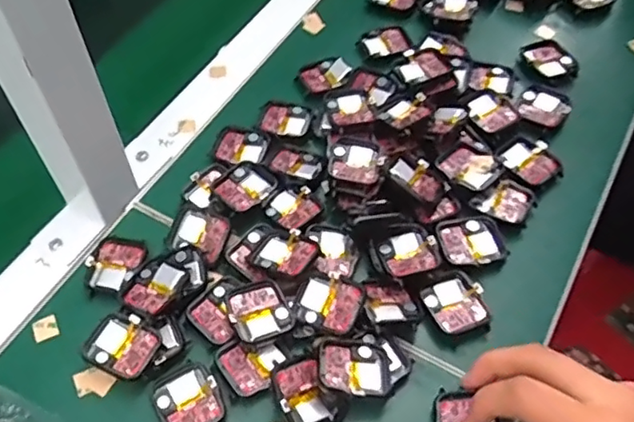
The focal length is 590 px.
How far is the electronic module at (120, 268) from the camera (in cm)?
41.4
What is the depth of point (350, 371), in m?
0.344
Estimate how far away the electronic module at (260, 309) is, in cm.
37.7
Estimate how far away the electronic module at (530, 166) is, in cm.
44.7
